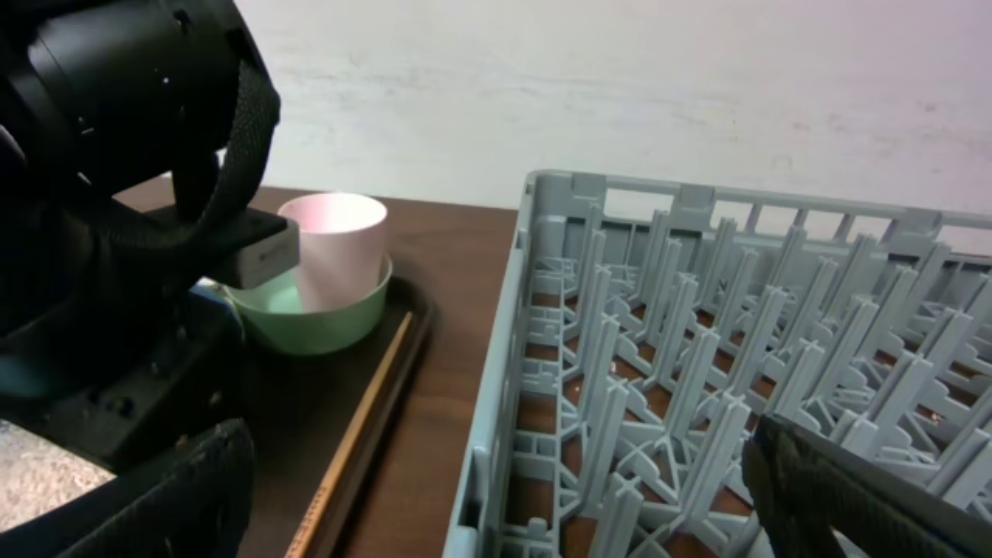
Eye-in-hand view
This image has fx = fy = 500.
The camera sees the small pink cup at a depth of 13 in.
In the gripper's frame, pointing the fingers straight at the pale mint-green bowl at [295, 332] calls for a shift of 5 in left and 4 in down.
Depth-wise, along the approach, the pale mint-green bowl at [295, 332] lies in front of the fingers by 8 in.
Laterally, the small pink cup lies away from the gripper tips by 4 in left.
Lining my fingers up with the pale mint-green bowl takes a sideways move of 5 in left.
